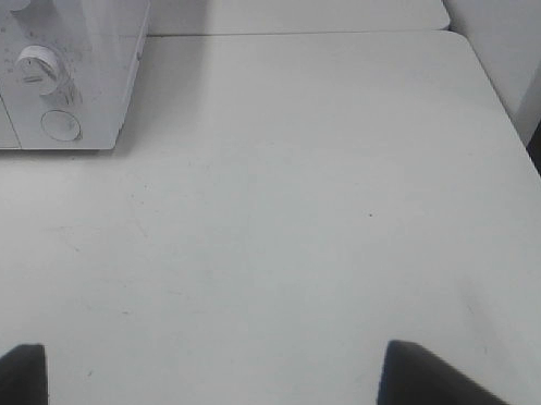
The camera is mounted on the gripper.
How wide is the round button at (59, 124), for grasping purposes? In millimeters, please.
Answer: 35
